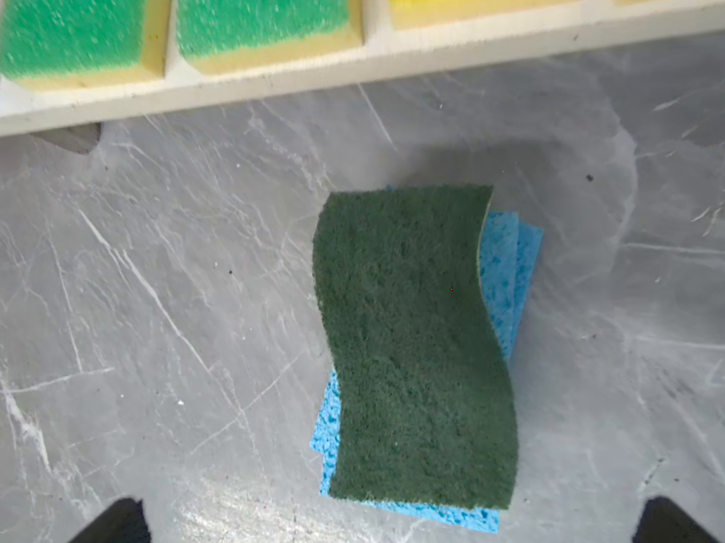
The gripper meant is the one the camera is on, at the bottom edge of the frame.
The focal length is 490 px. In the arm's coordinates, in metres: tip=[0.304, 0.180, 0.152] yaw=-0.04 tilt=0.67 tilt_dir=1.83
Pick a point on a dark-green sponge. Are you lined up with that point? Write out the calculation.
Dark-green sponge: pixel (412, 341)
Where the gripper would land, going straight down: (449, 434)
Gap right in the image ~ -0.012 m
Gap up in the image ~ 0.032 m
Image right, in the arm's axes = (cos(yaw), sin(yaw)) = (cos(-0.04), sin(-0.04)) = (0.999, -0.040)
Image up, in the arm's axes = (-sin(yaw), cos(yaw)) = (0.040, 0.999)
Move = gap right * image right + gap up * image up = -0.012 * (0.999, -0.040) + 0.032 * (0.040, 0.999) = (-0.011, 0.032) m
Target = tip + move = (0.304, 0.180) + (-0.011, 0.032) = (0.293, 0.212) m
Distance to move = sqrt((-0.011)**2 + 0.032**2) = 0.034 m
Lined up (within 0.02 m)? 0.034 >= 0.02, so no
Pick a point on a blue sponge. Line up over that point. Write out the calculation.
Blue sponge: pixel (510, 244)
Where the gripper would land, going straight down: (449, 434)
Gap right in the image ~ 0.025 m
Gap up in the image ~ 0.068 m
Image right, in the arm's axes = (cos(yaw), sin(yaw)) = (cos(-0.04), sin(-0.04)) = (0.999, -0.040)
Image up, in the arm's axes = (-sin(yaw), cos(yaw)) = (0.040, 0.999)
Move = gap right * image right + gap up * image up = 0.025 * (0.999, -0.040) + 0.068 * (0.040, 0.999) = (0.028, 0.067) m
Target = tip + move = (0.304, 0.180) + (0.028, 0.067) = (0.332, 0.247) m
Distance to move = sqrt(0.028**2 + 0.067**2) = 0.073 m
Already lined up (within 0.02 m)? 0.073 >= 0.02, so no
